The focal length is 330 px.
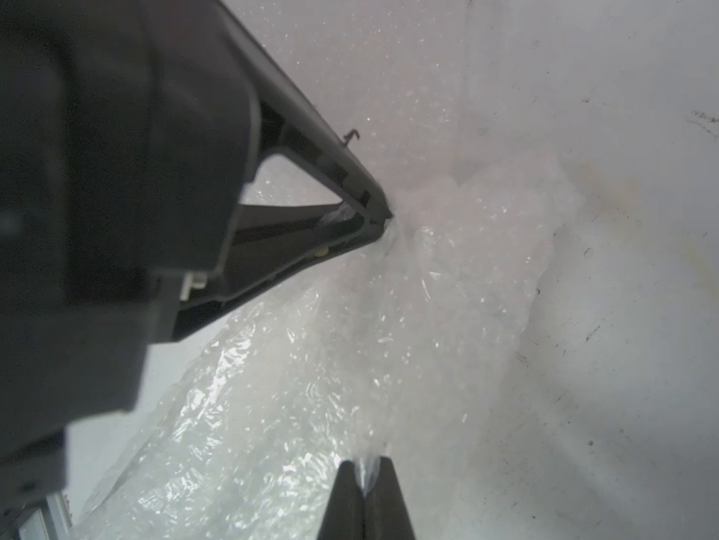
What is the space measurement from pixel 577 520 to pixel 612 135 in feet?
0.560

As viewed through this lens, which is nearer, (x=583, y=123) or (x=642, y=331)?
(x=642, y=331)

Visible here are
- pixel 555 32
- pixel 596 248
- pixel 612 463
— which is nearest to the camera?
pixel 612 463

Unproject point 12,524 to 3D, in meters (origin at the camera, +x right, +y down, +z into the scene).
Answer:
(-0.244, 0.166, 0.203)

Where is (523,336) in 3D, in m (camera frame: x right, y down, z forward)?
(0.078, 0.030, 0.165)

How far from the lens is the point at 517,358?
0.163m

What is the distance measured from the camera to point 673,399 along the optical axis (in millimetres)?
145

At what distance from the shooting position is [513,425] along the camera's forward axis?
0.154 metres

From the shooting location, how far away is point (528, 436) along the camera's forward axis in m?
0.152

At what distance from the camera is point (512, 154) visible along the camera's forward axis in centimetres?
18.9

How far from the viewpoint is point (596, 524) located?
0.138 m

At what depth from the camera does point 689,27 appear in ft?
0.635

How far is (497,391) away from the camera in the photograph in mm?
161

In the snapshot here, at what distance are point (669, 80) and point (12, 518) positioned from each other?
47.2cm

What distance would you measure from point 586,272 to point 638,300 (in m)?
0.023

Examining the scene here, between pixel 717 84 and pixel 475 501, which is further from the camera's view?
pixel 717 84

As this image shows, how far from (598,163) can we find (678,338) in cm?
8.4

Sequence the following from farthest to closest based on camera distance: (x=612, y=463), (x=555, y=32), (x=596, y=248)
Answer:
(x=555, y=32) > (x=596, y=248) > (x=612, y=463)

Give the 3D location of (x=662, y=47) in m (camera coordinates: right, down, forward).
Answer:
(0.159, -0.109, 0.193)

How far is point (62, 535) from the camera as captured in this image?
0.656ft

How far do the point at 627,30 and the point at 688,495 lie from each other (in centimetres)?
21.6

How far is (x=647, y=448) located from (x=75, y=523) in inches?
12.77

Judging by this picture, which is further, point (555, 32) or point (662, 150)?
point (555, 32)
